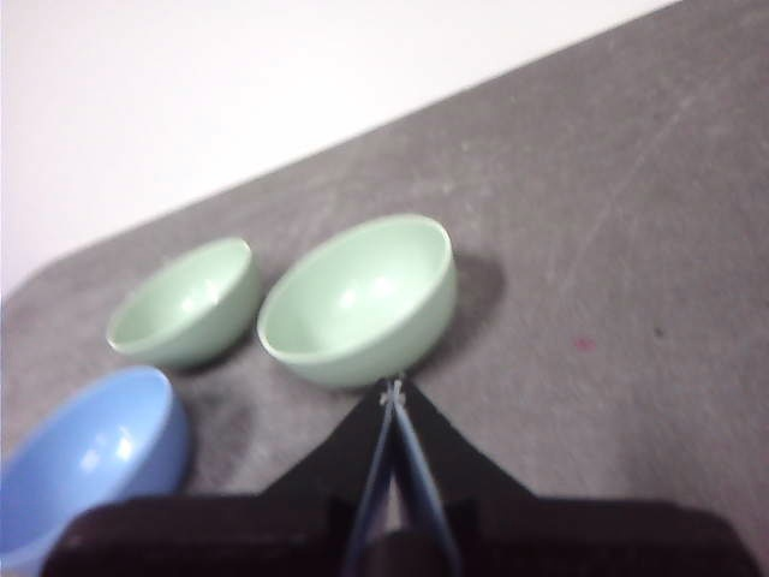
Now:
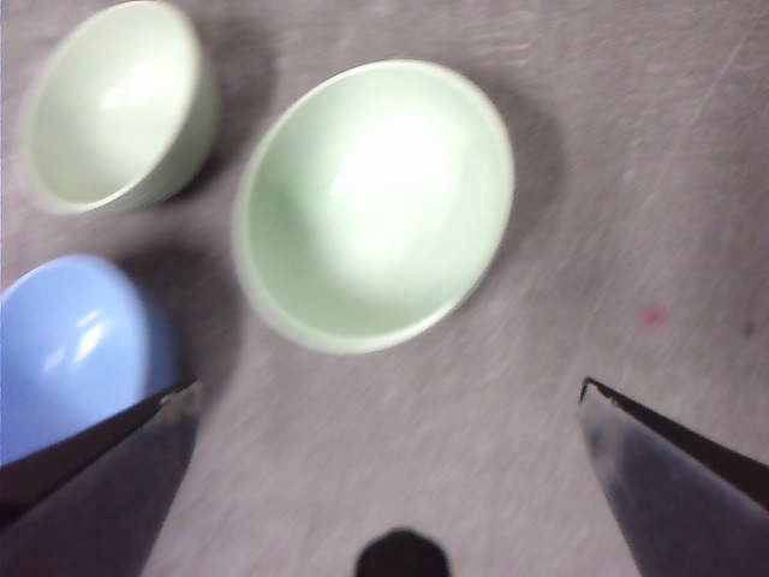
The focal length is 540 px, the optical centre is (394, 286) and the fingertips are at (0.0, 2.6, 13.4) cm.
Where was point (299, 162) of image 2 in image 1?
[308, 303]
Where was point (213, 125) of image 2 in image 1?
[250, 307]
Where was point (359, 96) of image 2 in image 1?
[353, 254]
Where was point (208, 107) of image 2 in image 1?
[250, 291]
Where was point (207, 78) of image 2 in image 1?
[252, 271]
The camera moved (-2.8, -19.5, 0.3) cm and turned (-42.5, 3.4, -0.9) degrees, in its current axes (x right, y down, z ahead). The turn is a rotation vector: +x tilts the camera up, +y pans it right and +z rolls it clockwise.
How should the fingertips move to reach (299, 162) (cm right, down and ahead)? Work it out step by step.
Match in image 1: (308, 303)
Lens distortion: small
Corrected for the turn = (308, 303) rotated by (42.5, -3.4, 0.9) degrees = (243, -185)
Disparity in y = -185 - 162 = -347 px
Pixels from centre = -185 - 286 = -471 px
Depth = (focal length * move down - pixels from centre * move ahead) / disparity = (540 * (-19.5) - (-471) * 0.3) / (-347) = (-10530 - (-141.3)) / (-347) = -10388.7 / (-347) = 29.9 cm
Right of the camera = (x - centre x) * depth / focal length = (299 - 394) * 29.9 / 540 = -5.3 cm
Down from the camera = (y - centre y) * depth / focal length = (162 - 286) * 29.9 / 540 = -6.9 cm
Offset = (right, down, depth) - fingertips = (-5.3, -6.9, 29.9) - (0.0, 2.6, 13.4) = (-5.3, -9.5, 16.5) cm
If I closed now, would that point be between the fingertips? no
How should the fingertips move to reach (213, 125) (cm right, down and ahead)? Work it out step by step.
Match in image 1: (250, 307)
Lens distortion: small
Corrected for the turn = (250, 307) rotated by (42.5, -3.4, 0.9) degrees = (165, -181)
Disparity in y = -181 - 125 = -306 px
Pixels from centre = -181 - 286 = -467 px
Depth = (focal length * move down - pixels from centre * move ahead) / disparity = (540 * (-19.5) - (-467) * 0.3) / (-306) = (-10530 - (-140.1)) / (-306) = -10389.9 / (-306) = 34.0 cm
Right of the camera = (x - centre x) * depth / focal length = (213 - 394) * 34.0 / 540 = -11.4 cm
Down from the camera = (y - centre y) * depth / focal length = (125 - 286) * 34.0 / 540 = -10.1 cm
Offset = (right, down, depth) - fingertips = (-11.4, -10.1, 34.0) - (0.0, 2.6, 13.4) = (-11.4, -12.7, 20.6) cm
If I closed now, would that point be between the fingertips? no
